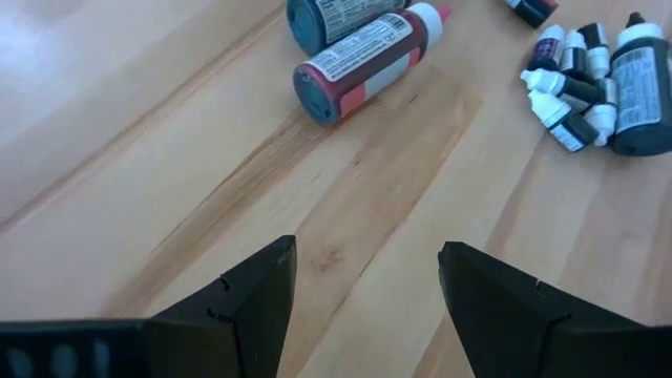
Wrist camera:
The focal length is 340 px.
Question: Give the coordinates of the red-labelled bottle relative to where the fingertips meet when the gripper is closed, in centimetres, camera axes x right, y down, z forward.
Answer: (-0.5, -7.9, 6.0)

